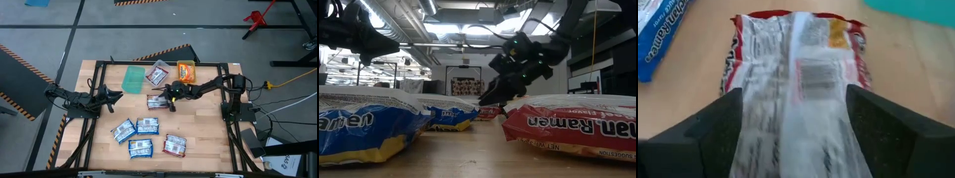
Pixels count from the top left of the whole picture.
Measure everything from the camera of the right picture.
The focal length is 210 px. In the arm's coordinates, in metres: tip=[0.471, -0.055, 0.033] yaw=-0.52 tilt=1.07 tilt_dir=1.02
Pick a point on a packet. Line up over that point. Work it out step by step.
Packet: at (795, 89)
Spot straight below the gripper: (789, 114)
Offset right in the picture ≈ 0.004 m
Offset up in the picture ≈ 0.015 m
Picture right, in the arm's axes = (cos(yaw), sin(yaw)) = (cos(-0.52), sin(-0.52)) = (0.868, -0.497)
Picture up, in the arm's axes = (-sin(yaw), cos(yaw)) = (0.497, 0.868)
Move = offset right · picture right + offset up · picture up = 0.004 · (0.868, -0.497) + 0.015 · (0.497, 0.868) = (0.011, 0.011) m
Target = tip + move = (0.471, -0.055) + (0.011, 0.011) = (0.482, -0.044) m
Length of the move = √(0.011² + 0.011²) = 0.016 m
Lined up before moving (within 0.02 m)? 0.016 < 0.02, so yes
